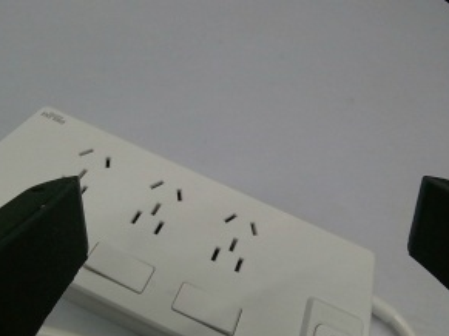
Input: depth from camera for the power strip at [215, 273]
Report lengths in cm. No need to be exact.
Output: 16
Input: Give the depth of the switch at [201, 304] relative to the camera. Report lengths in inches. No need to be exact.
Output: 6
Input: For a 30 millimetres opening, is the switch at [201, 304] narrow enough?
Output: Yes
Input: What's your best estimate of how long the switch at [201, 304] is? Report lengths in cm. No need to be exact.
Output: 3
